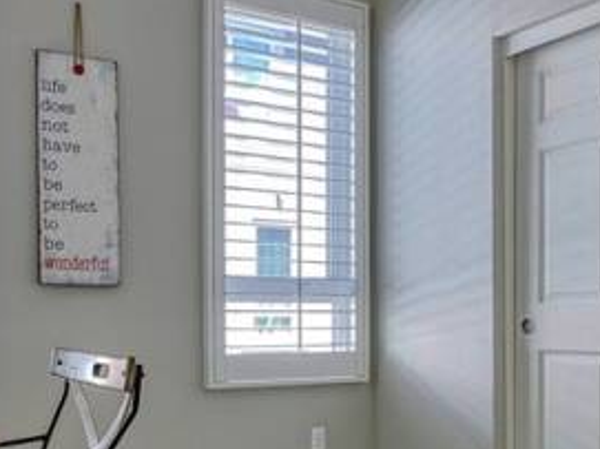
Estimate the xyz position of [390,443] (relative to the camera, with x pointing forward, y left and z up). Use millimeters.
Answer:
(3950, -449, -1102)

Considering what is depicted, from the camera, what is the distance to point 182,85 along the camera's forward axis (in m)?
3.72

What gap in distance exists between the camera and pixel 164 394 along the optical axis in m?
3.49

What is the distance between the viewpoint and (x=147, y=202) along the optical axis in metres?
3.56

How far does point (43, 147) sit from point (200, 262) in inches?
33.1

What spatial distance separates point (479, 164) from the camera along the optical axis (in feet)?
11.9

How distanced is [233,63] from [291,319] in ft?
4.02

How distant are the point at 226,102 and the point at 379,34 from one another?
0.97 meters

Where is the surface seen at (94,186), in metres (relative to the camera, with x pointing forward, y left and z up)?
(3.39, 0.87, 0.15)

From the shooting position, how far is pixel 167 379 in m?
3.51

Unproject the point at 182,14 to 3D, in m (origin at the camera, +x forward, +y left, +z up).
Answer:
(3.76, 0.54, 0.92)

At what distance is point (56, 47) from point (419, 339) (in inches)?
81.6

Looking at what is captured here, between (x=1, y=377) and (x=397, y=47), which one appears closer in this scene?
(x=1, y=377)

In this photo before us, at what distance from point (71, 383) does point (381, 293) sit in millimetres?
2184

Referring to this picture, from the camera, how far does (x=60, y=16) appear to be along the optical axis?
3454 mm

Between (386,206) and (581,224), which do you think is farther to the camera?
(386,206)

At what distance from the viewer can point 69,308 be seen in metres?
3.30

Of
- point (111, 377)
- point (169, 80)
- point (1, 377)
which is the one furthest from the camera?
point (169, 80)

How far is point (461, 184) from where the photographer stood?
370 cm

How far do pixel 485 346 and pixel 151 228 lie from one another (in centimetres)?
154

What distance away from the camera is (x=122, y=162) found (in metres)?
3.51

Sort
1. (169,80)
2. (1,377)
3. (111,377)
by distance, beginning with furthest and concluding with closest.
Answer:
(169,80) → (1,377) → (111,377)

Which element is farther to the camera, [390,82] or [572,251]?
[390,82]
